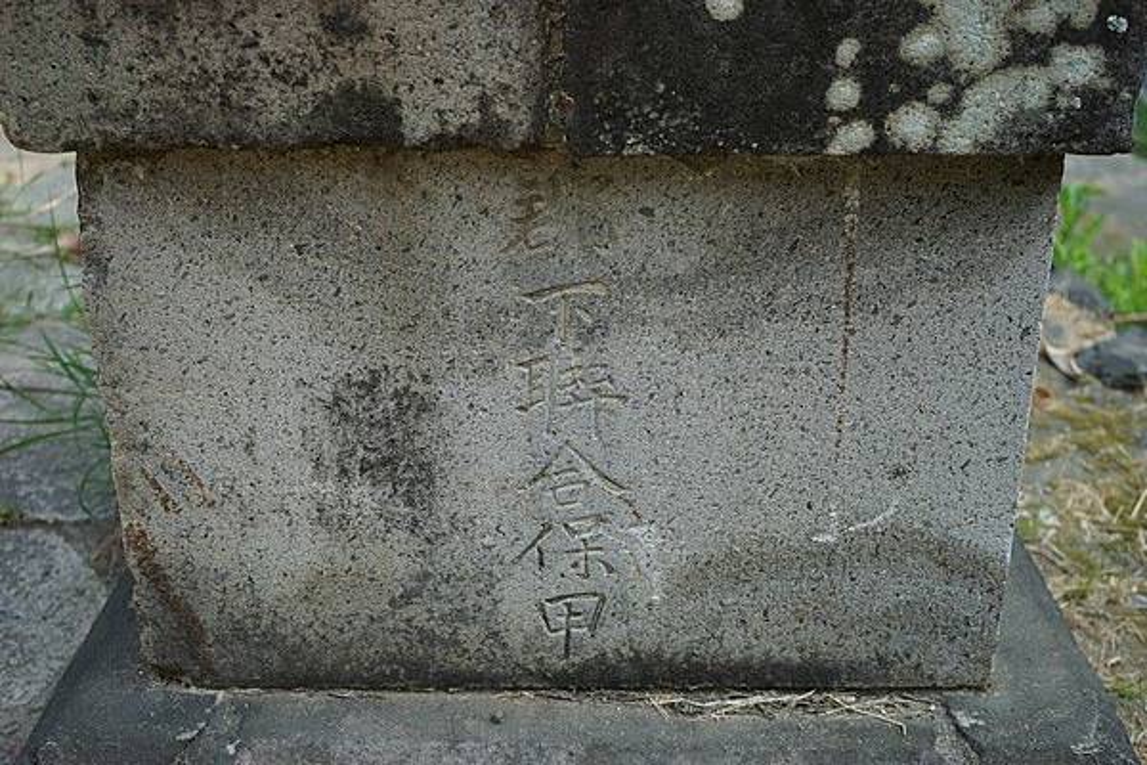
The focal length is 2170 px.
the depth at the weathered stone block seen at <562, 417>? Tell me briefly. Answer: Roughly 43.3 in.
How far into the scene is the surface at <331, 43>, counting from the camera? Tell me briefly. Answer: Somewhere near 38.9 in.
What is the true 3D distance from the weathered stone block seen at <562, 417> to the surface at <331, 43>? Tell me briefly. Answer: Close to 9.1 in.
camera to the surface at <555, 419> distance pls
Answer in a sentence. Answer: I'd say 43.4 in.
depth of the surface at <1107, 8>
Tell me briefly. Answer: 38.5 in.
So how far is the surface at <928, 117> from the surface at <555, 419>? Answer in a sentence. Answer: That's roughly 9.7 in.
